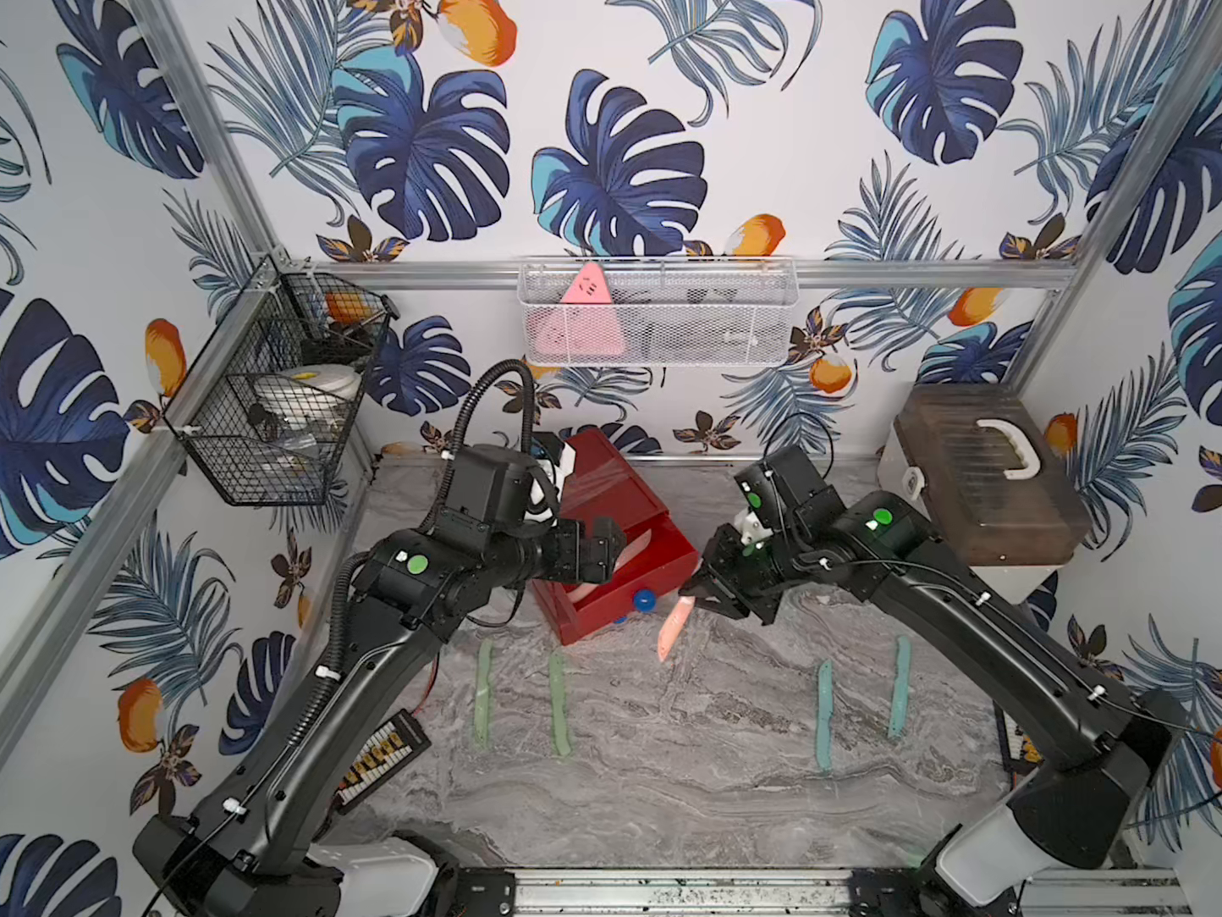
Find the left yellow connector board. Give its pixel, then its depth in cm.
(416, 740), 87.6 cm
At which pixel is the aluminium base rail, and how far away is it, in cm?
(558, 911), 77.2 cm
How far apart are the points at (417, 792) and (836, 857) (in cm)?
55.5
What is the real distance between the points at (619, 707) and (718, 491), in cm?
46.7
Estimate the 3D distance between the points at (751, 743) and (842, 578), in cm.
46.2
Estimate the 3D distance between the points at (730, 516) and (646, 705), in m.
0.397
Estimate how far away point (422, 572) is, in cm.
46.7
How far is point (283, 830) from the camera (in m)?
0.400
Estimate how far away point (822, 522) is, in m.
0.558
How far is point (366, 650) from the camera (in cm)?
44.0
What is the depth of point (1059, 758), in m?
0.447
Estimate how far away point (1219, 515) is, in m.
0.721
